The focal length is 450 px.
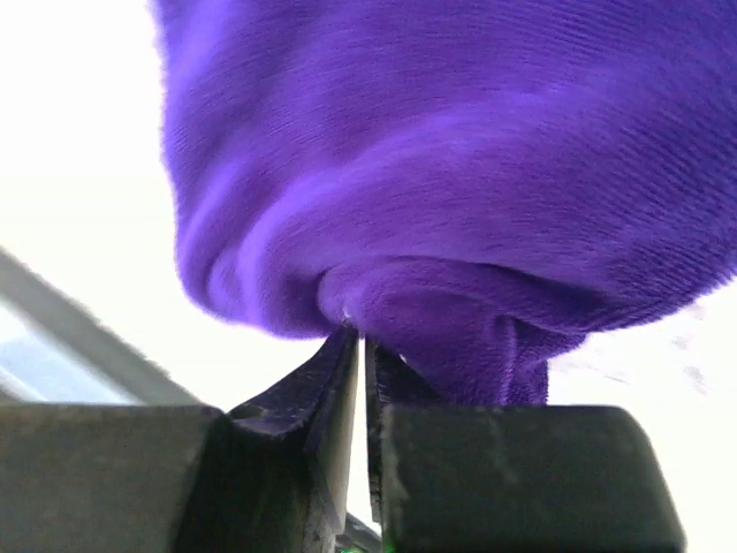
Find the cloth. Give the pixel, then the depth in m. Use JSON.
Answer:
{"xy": [484, 173], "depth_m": 0.099}

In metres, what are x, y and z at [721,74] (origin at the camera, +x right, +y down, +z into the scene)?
(0.057, -0.033, 0.075)

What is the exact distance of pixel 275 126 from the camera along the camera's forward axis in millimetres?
118

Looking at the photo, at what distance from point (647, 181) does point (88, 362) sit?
461 mm

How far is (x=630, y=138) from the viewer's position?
0.084m

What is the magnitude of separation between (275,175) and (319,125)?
21 millimetres

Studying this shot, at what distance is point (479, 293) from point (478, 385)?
0.086ft

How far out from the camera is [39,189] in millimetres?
232

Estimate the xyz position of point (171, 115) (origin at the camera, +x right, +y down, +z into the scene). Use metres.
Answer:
(-0.058, -0.044, 0.125)

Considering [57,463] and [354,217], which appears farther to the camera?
[354,217]

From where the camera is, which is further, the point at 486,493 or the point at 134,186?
the point at 134,186

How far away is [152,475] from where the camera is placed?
31 millimetres

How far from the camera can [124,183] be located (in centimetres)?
19.3

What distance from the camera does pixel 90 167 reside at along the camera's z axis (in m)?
0.196

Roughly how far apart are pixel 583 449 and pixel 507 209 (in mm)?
76

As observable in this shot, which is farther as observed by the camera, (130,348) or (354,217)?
(130,348)

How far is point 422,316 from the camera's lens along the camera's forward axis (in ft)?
0.402

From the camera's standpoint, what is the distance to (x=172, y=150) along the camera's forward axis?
0.428 ft
